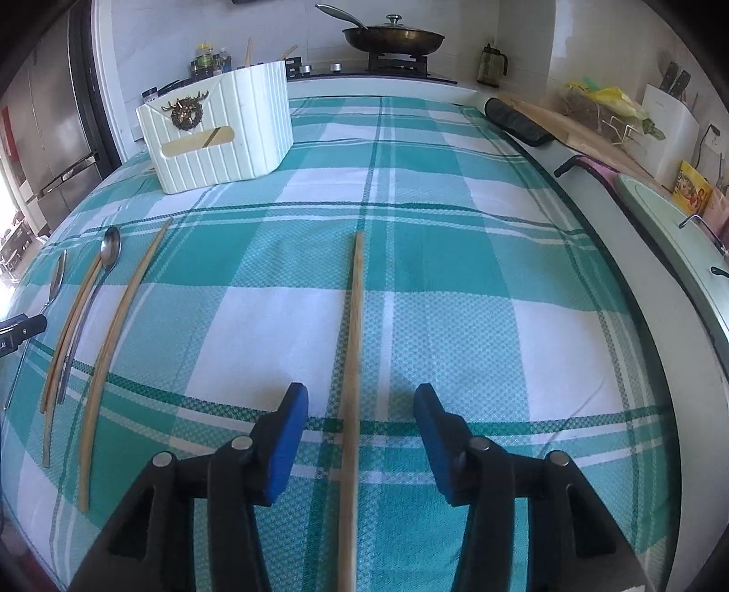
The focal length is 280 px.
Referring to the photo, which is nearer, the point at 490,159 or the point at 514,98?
the point at 490,159

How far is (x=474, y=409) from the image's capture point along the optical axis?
0.12 m

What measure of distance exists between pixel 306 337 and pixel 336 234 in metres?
0.09

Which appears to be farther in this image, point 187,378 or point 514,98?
point 514,98

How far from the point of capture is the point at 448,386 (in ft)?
0.42

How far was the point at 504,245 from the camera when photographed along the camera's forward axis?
0.614 ft

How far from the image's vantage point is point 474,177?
0.26 meters

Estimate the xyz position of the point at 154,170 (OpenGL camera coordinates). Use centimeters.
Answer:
(-34.1, 24.0, -32.6)

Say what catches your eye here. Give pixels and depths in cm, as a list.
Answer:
- single chopstick (353, 346): 14.0 cm

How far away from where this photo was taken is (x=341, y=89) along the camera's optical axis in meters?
0.51

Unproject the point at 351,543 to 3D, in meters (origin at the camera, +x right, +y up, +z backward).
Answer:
(-0.003, -0.089, -0.082)

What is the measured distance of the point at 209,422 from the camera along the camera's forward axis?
11.5 centimetres

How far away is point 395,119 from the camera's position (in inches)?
15.42

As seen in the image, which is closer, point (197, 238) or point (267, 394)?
point (267, 394)

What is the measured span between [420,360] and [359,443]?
50 mm

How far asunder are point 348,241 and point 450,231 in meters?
0.08

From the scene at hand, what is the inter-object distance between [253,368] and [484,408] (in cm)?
11.5

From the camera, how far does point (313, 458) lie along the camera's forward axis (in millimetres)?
107
